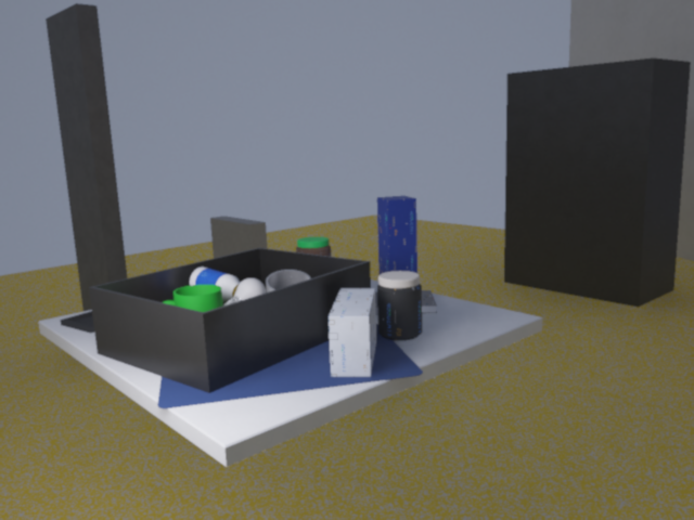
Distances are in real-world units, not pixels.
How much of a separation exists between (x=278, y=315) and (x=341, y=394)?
18.5 cm

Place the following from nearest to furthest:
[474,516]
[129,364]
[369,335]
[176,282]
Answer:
[369,335]
[129,364]
[176,282]
[474,516]

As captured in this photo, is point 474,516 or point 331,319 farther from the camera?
point 474,516

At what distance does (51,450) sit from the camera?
2.144m

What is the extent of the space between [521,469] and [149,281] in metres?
1.324

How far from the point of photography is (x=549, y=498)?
5.778ft

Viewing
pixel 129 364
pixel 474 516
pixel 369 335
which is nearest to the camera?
pixel 369 335

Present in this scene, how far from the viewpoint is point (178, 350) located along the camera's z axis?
0.935 metres

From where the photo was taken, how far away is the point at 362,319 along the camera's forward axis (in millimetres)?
926

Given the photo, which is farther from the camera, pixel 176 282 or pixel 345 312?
pixel 176 282

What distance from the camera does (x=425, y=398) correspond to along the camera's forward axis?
8.013 ft

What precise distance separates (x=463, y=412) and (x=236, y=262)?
131.9 centimetres

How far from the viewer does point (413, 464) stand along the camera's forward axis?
1968 mm

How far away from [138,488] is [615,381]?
1.839 meters

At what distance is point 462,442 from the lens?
209.1 centimetres

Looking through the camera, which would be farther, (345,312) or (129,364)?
(129,364)

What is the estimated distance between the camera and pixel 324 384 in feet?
3.033

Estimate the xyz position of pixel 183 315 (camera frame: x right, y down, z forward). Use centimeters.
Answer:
(-23.7, 8.1, 91.0)

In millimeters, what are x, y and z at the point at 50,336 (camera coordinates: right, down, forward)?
(-595, 153, 1256)

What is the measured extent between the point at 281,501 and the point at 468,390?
3.236 ft

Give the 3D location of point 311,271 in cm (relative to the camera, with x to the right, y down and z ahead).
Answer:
(-7.2, 2.3, 127.8)

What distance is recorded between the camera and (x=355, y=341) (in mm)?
934

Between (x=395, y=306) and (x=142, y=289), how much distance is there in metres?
0.461
